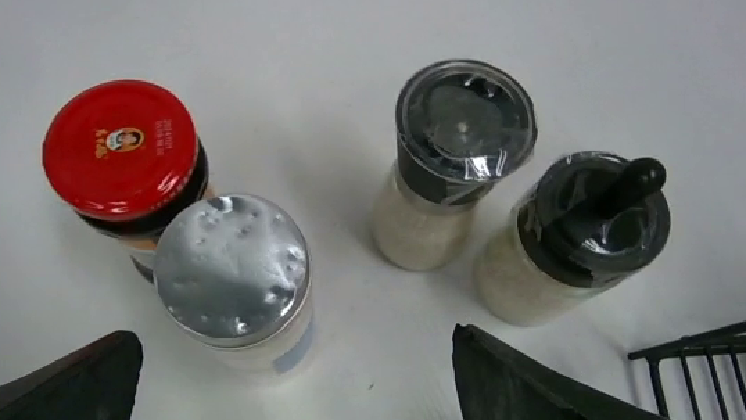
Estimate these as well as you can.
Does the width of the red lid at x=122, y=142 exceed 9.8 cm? No.
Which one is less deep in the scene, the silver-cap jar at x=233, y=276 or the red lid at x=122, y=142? silver-cap jar
